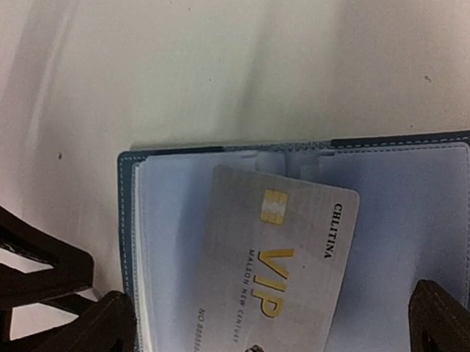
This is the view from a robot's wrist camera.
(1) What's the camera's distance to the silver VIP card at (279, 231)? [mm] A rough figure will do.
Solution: The silver VIP card at (279, 231) appears at a camera distance of 114 mm.
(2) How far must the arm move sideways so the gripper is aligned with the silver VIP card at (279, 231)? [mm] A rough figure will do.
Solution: In the left-right direction, the silver VIP card at (279, 231) is displaced from the claw by 5 mm right.
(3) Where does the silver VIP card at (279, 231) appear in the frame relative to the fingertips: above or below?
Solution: In the frame, the silver VIP card at (279, 231) is above the fingertips.
